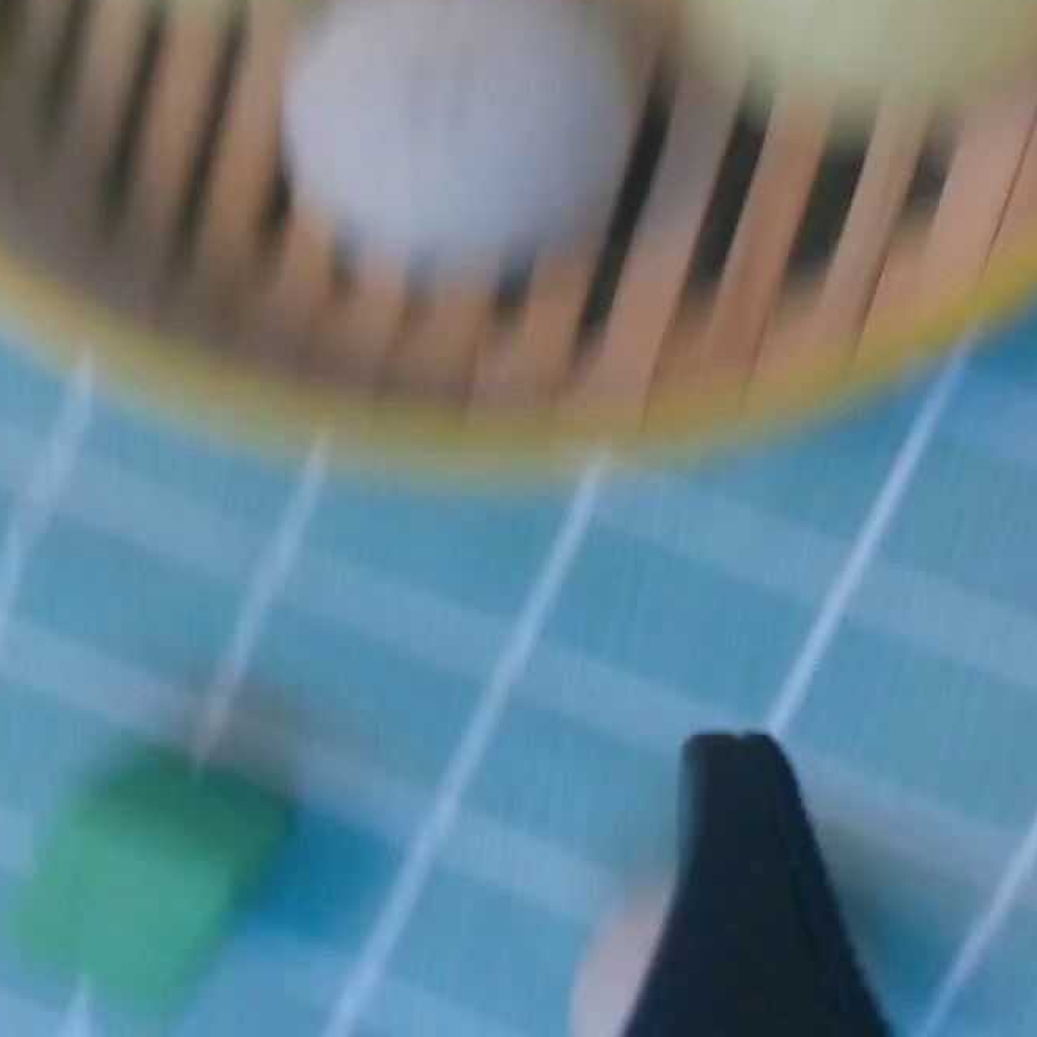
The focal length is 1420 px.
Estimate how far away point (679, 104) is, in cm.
22.4
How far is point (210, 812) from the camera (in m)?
0.26
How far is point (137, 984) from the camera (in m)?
0.25
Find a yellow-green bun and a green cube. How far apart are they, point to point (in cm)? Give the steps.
Yellow-green bun: at (880, 0), depth ≈ 18.7 cm
Green cube: at (159, 853), depth ≈ 24.6 cm
Gap in the image plane ≈ 16.6 cm
Depth gap = 24.6 - 18.7 = 5.9 cm
Total distance = √(gap in the image plane² + depth gap²) = √(16.6² + 5.9²) = 17.6 cm
